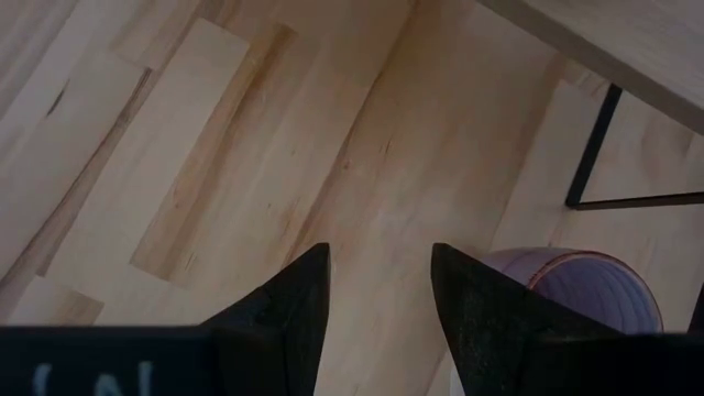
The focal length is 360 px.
How far apart are point (616, 135) and point (154, 188) in real space, point to point (mm)? No need to be exact.
approx. 377 millimetres
What's the camera depth reading for point (129, 292) (mm)? No need to be exact.
approx. 232 millimetres
Give me the depth of point (683, 58). (Unit: mm) No need to be exact.
approx. 150 millimetres
Which of the two, point (83, 41) or point (616, 135), is further from the camera?
point (616, 135)
Which is nearer to the camera, would you say: point (96, 23) or point (567, 238)?
point (96, 23)
Say the depth of point (154, 188). (Unit: mm) No need to be exact.
approx. 240 millimetres
What's the straight distance from point (83, 41) over to point (96, 23) (mm)? No need to be exact.
approx. 15 millimetres
How much distance lies between point (567, 238) and point (129, 292), point to point (mm)? No need to be exact.
approx. 332 millimetres
